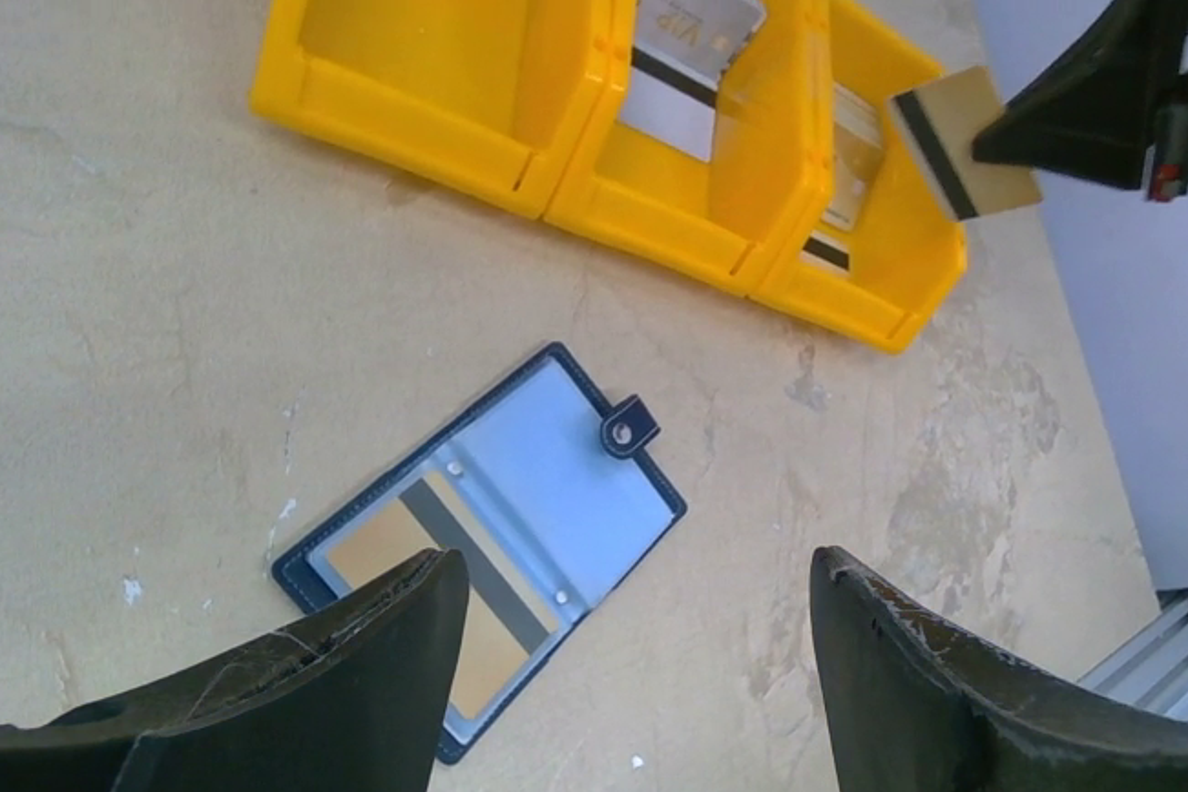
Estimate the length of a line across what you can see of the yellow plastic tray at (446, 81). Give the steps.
True size ~ 12.9 cm
Edges: (250, 103), (595, 103)
Apparent size = 595 - 250 = 345 px
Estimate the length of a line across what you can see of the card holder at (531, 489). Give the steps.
True size ~ 10.1 cm
Edges: (418, 448), (580, 622)
Apparent size = sqrt((580 - 418)**2 + (622 - 448)**2) = 238 px
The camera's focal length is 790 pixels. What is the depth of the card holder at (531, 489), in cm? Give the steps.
Depth = focal length * true size / apparent size = 790 * 10.1 / 238 = 33.5 cm
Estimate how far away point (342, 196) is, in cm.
32.7
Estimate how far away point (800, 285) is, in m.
0.42
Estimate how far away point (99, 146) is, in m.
0.28
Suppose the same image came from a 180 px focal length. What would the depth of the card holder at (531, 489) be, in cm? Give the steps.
Depth = focal length * true size / apparent size = 180 * 10.1 / 238 = 7.6 cm
